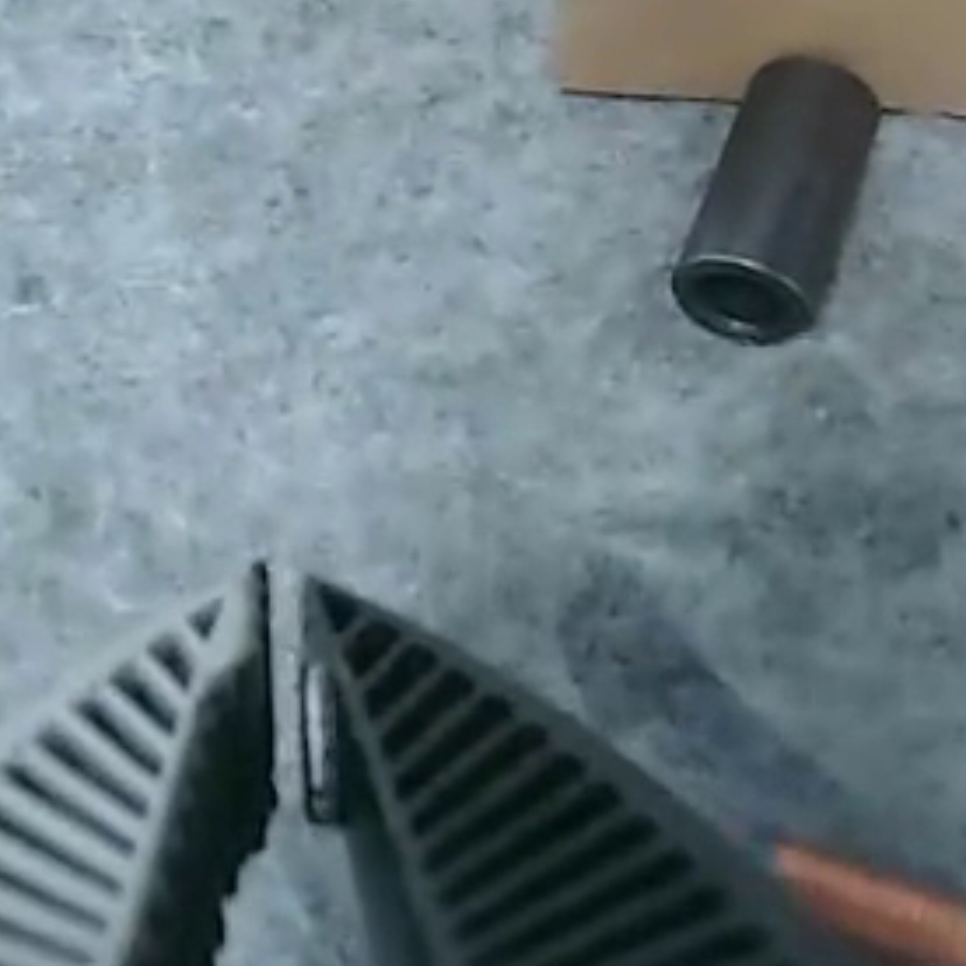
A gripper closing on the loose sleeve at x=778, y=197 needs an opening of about 1.8 cm.
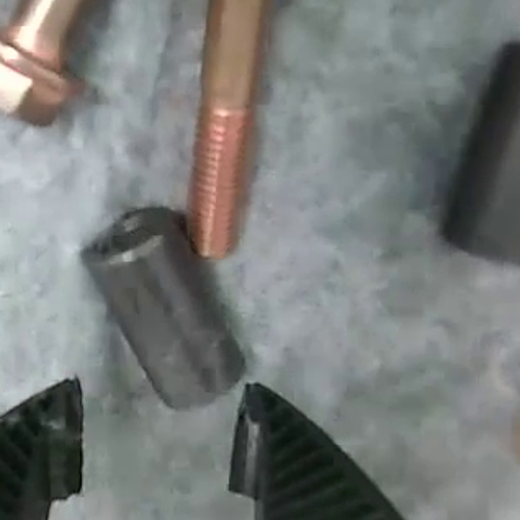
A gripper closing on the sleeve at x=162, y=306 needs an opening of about 2.0 cm.
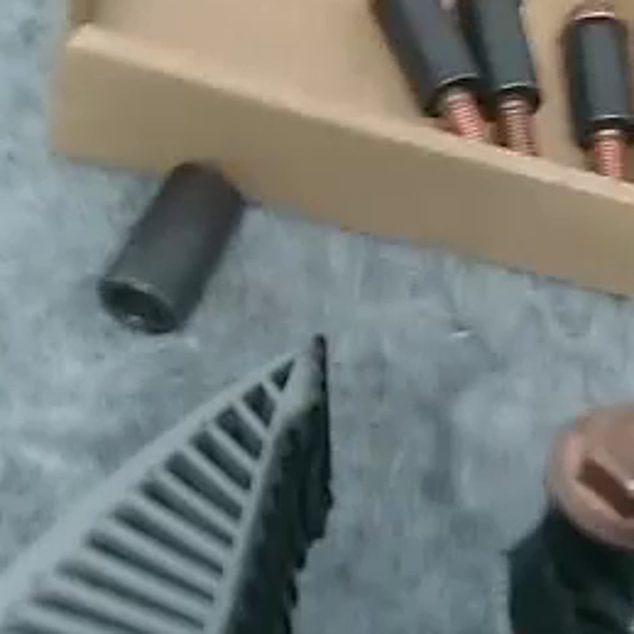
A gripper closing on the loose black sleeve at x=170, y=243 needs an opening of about 1.9 cm.
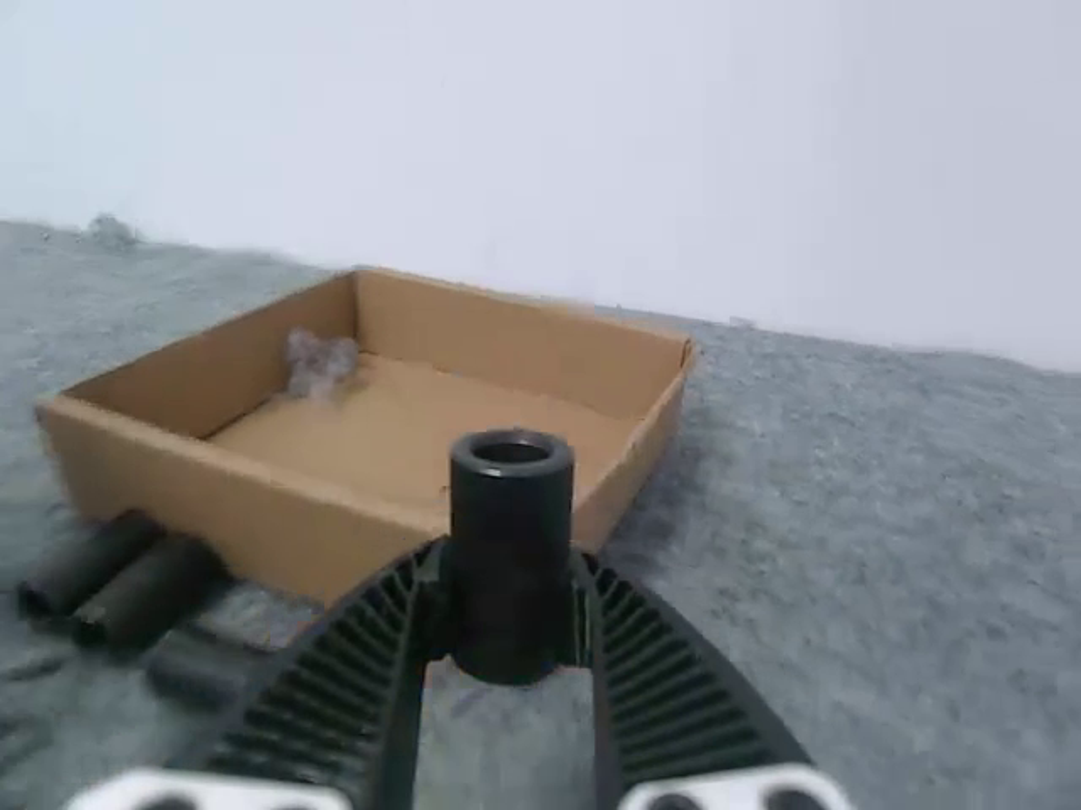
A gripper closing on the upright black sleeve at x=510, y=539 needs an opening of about 2.0 cm.
